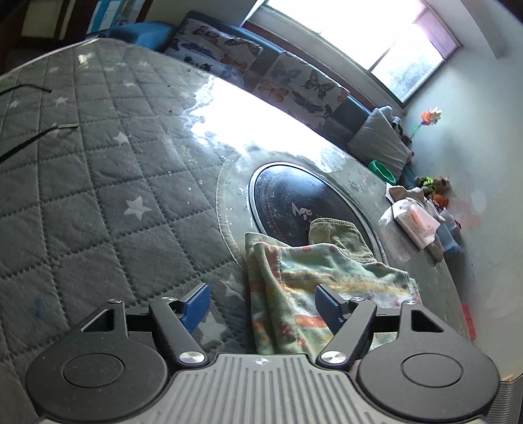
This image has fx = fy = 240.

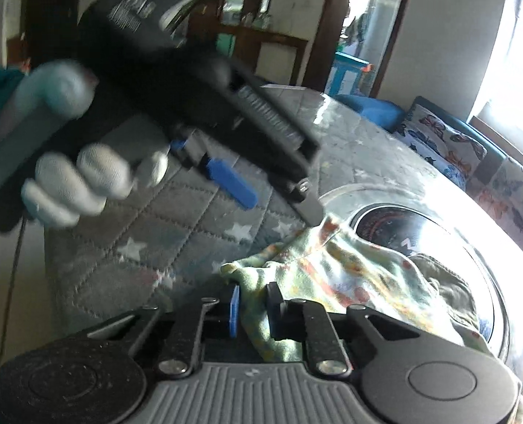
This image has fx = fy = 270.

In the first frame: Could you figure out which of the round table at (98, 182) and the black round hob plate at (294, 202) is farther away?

The black round hob plate

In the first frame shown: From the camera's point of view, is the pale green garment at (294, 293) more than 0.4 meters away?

No

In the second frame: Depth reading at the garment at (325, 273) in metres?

0.205 meters

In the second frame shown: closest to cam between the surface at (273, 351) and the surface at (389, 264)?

The surface at (273, 351)

